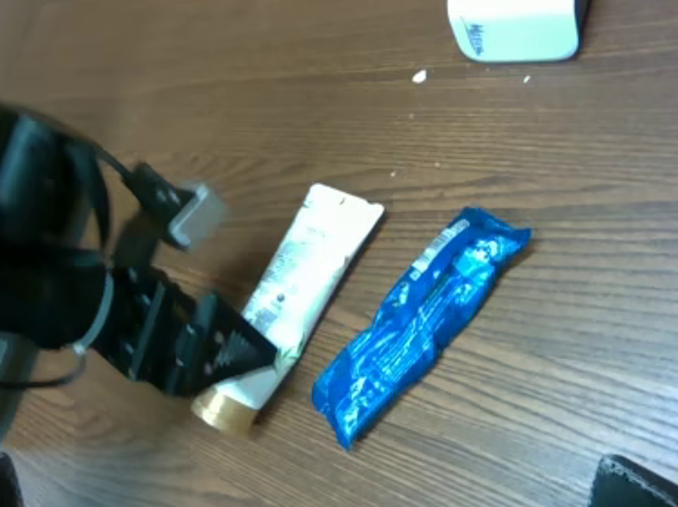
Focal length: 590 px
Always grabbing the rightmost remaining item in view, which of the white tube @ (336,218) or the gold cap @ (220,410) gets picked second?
The gold cap.
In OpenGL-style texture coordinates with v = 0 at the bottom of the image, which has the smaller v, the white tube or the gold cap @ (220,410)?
The gold cap.
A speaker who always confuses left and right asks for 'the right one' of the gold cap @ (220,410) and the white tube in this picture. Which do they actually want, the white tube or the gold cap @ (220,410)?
The gold cap.
